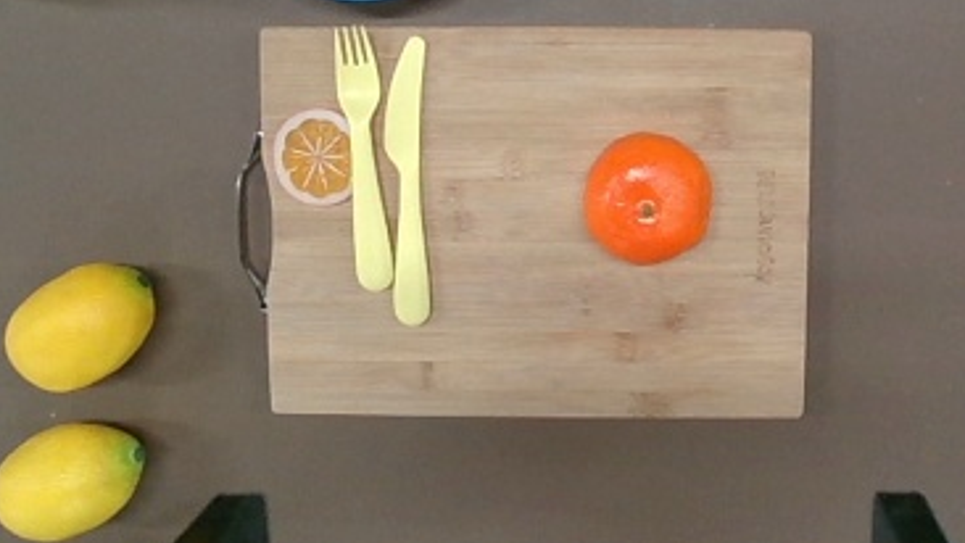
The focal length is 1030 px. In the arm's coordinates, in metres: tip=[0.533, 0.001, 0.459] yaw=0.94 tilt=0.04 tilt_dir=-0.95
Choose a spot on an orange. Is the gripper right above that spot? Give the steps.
Orange: pixel (649, 183)
Spot straight below the gripper: (628, 155)
Gap right in the image ≈ 0.011 m
Gap up in the image ≈ -0.014 m
Image right, in the arm's axes = (cos(yaw), sin(yaw)) = (cos(0.94), sin(0.94)) = (0.590, 0.808)
Image up, in the arm's axes = (-sin(yaw), cos(yaw)) = (-0.808, 0.590)
Move = gap right · image right + gap up · image up = 0.011 · (0.590, 0.808) + (-0.014) · (-0.808, 0.590) = (0.018, 0.001) m
Target = tip + move = (0.533, 0.001) + (0.018, 0.001) = (0.551, 0.002) m
Distance to move = √(0.018² + 0.001²) = 0.018 m
Lined up (within 0.02 m)? 0.018 < 0.02, so yes
